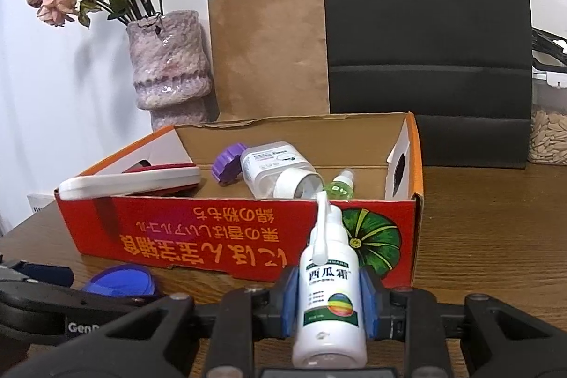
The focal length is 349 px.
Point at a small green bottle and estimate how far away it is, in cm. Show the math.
Location: (340, 185)
Edge pixels: (325, 185), (354, 185)
Size in the image = 354 - 325 = 29 px
Real size ≈ 2.8 cm
Depth = focal length * real size / size in the image = 349 * 2.8 / 29 = 33.7 cm
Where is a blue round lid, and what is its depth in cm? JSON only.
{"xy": [120, 281], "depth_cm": 22.3}
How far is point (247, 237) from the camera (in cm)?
22.4
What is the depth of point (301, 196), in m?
0.303
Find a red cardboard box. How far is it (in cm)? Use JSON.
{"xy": [234, 232], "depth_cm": 22.4}
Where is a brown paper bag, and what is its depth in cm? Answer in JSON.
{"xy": [267, 44], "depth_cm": 45.7}
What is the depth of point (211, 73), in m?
0.538
